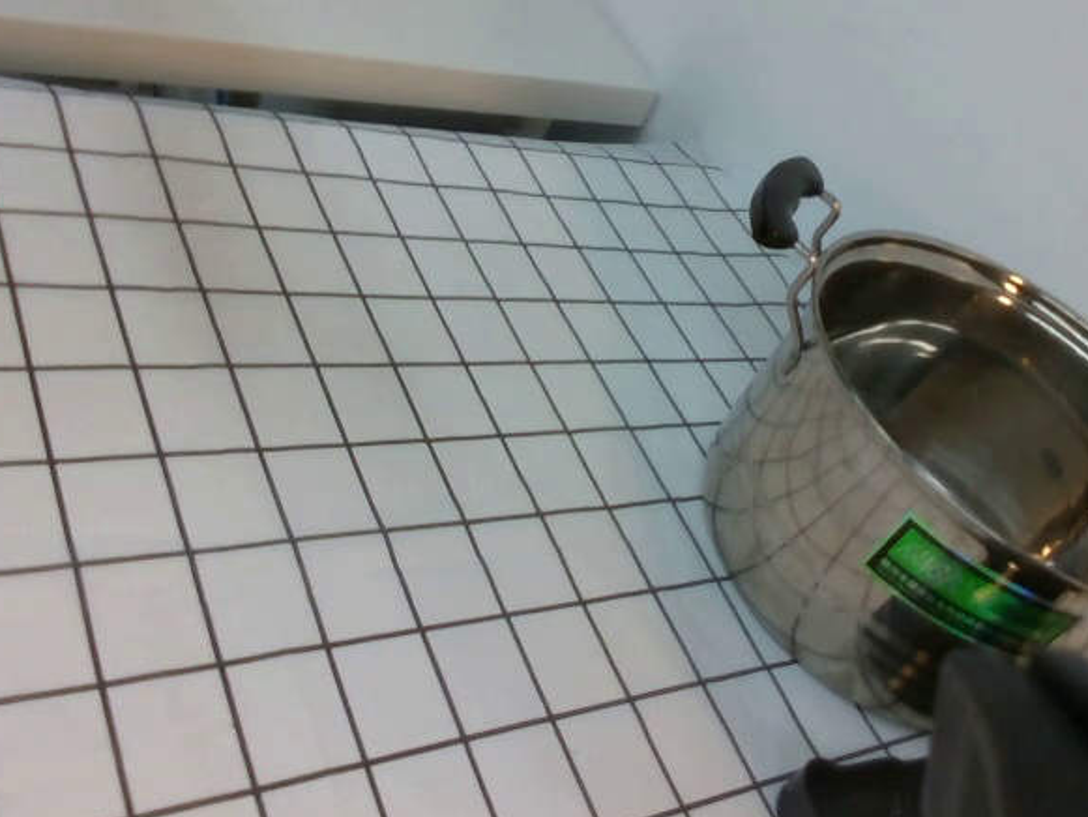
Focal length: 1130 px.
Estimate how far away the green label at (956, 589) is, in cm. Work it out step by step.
Real size ≈ 7.9 cm
Endpoints: (882, 546), (1047, 644)
Size in pixels = √((1047 - 882)² + (644 - 546)²) = 192 px
Distance = focal length × real size / size in pixels = 1130 × 7.9 / 192 = 46.5 cm
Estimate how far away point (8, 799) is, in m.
0.356
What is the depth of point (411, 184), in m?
0.679
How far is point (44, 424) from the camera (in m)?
0.457
